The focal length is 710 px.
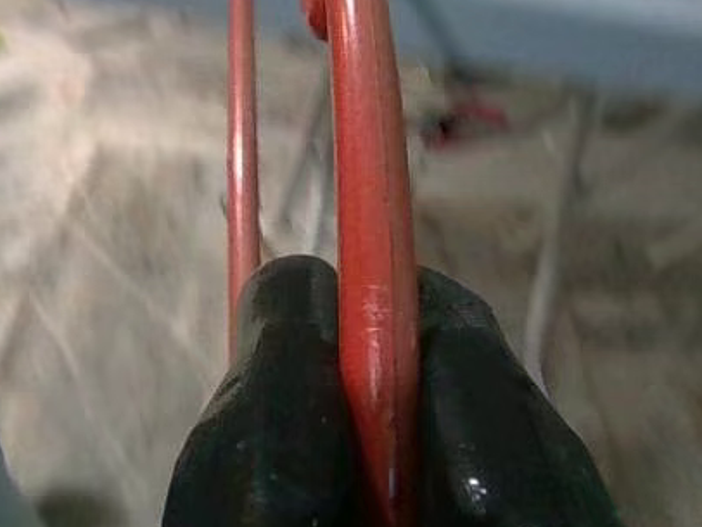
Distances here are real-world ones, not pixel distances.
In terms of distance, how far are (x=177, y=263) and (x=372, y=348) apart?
112.0 cm

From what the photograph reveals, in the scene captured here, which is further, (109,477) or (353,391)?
(109,477)

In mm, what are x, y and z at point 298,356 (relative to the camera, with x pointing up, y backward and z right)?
(-9, -66, -5)

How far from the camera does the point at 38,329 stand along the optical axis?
1.004m

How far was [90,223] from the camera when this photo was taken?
1.172 metres

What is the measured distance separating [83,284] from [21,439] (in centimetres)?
27.4

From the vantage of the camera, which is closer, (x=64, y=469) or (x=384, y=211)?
(x=384, y=211)

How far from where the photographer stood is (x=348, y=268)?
0.073 m

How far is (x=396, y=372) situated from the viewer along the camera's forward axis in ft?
0.219

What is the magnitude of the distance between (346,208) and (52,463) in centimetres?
91.8

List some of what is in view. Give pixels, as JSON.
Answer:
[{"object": "red bar", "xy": [370, 144]}]

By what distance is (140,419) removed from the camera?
942 millimetres

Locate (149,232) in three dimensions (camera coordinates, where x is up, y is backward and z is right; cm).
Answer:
(5.2, -118.4, -34.2)

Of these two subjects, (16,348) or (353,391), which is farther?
(16,348)

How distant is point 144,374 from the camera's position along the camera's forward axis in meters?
0.990

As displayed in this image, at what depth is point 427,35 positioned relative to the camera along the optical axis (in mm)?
339

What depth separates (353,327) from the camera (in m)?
0.068

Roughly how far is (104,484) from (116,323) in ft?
0.833
